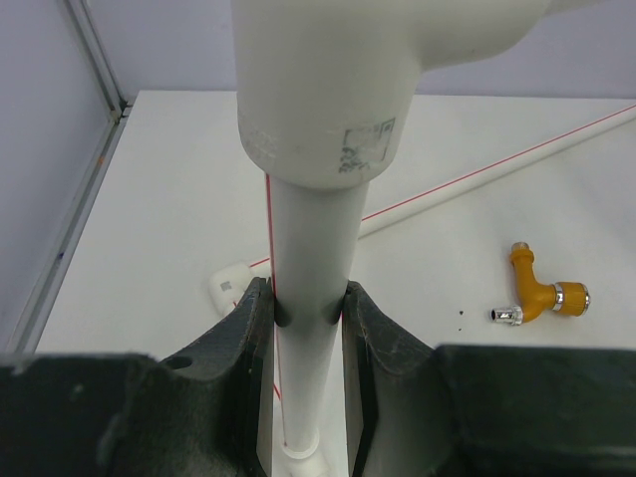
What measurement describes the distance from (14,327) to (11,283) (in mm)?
52

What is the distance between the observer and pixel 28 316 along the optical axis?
1.500 feet

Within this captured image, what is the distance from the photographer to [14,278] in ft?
1.510

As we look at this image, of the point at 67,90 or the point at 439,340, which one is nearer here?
the point at 439,340

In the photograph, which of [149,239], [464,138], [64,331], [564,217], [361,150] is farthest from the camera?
[464,138]

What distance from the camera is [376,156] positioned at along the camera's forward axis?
7.4 centimetres

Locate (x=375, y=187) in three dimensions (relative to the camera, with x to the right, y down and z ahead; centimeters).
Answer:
(8.2, -7.2, 55.8)

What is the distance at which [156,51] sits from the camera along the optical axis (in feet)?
2.049

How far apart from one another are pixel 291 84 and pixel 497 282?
0.474m

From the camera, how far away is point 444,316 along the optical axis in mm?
441

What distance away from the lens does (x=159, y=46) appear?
0.619 metres

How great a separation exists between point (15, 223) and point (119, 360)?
0.549 meters

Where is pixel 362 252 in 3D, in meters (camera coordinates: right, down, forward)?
(0.055, 0.017, 0.489)

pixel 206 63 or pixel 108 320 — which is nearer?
pixel 108 320

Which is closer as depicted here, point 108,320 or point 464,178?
point 108,320

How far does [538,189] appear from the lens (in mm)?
569

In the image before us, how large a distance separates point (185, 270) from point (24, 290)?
0.671ft

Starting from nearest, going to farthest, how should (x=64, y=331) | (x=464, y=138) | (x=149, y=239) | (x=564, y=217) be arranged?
(x=64, y=331), (x=149, y=239), (x=564, y=217), (x=464, y=138)

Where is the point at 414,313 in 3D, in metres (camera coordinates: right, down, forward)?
(0.109, 0.085, 0.442)

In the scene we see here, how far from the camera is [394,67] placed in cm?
6.0

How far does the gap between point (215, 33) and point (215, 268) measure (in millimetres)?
385

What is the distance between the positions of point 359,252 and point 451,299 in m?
0.121

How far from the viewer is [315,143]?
0.068 meters
